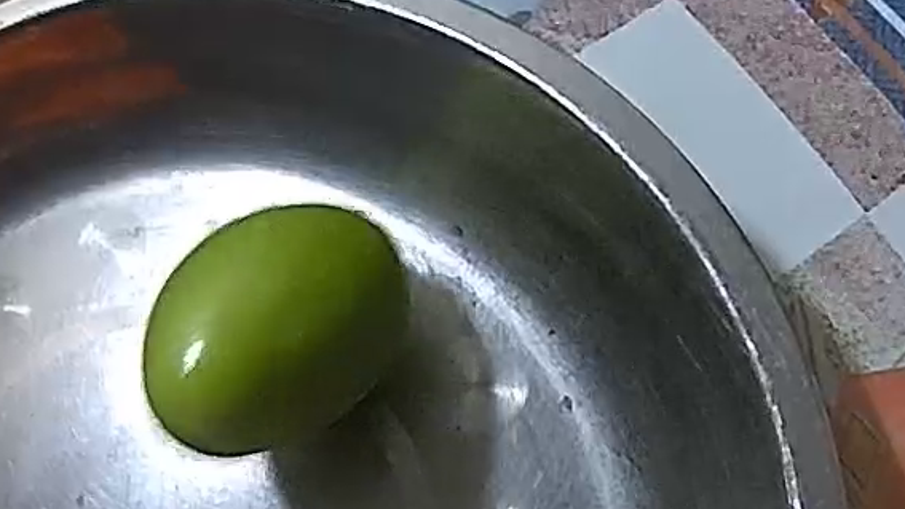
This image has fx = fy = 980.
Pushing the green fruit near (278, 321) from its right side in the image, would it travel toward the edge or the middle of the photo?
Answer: the edge
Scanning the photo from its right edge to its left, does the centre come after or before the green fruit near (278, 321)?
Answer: before
